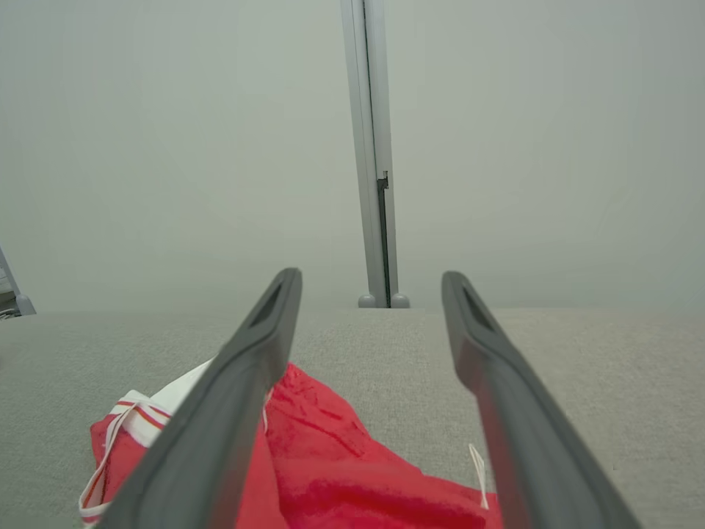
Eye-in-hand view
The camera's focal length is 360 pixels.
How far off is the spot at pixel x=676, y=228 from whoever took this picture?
22.2 in

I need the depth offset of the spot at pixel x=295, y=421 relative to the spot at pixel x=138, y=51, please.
-16.7 in

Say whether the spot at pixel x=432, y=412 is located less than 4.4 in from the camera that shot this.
no

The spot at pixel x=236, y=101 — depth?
26.2 in

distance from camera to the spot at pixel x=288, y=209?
28.4 in

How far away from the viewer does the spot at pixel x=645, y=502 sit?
7.7 in

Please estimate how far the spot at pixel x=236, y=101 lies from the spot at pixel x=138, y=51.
8.1 in

